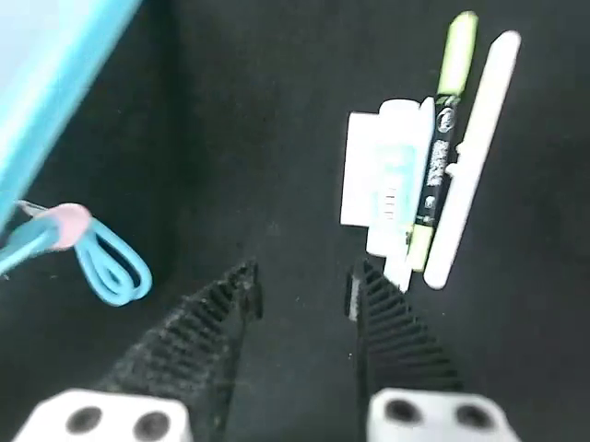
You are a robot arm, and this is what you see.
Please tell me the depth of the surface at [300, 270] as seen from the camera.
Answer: 240 mm
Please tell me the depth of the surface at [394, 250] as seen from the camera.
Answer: 234 mm
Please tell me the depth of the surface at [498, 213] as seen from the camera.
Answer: 238 mm
